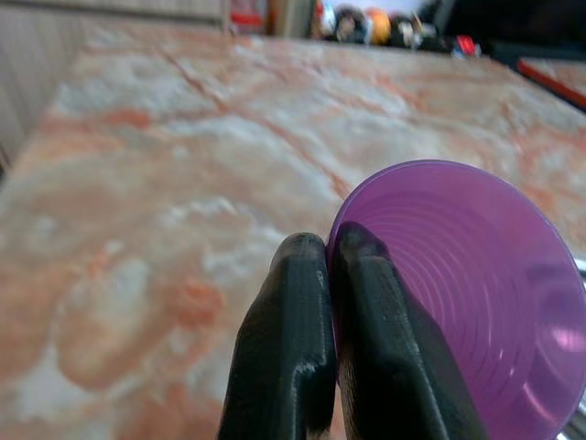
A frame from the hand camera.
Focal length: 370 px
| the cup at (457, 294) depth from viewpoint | 13 centimetres |
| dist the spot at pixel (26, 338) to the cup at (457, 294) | 24 centimetres |
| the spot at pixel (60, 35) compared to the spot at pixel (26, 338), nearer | the spot at pixel (26, 338) |
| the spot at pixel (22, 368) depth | 21 centimetres |
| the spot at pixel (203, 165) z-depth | 38 centimetres |
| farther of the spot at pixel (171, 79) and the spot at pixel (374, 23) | the spot at pixel (374, 23) |
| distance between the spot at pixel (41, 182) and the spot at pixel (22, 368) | 18 centimetres |
